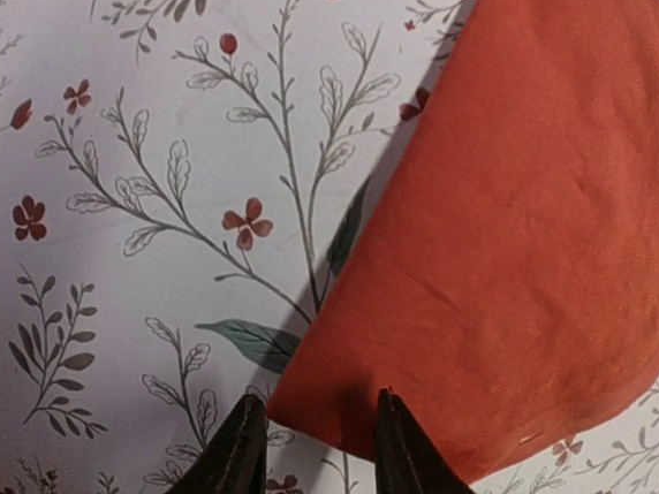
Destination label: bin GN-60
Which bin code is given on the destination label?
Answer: GN-60
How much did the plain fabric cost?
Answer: The photo can't tell us its price.
0.6in forward along the gripper axis — would that still leave it short of the point seen at (x=530, y=229)? Yes or no?
Answer: yes
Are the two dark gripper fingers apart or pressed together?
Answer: They are apart, with a gap between them.
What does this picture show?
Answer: A plain orange-red piece of fabric lies on a white surface printed with leafy sprigs and small red flowers, with the dark tips of a gripper at the bottom edge.
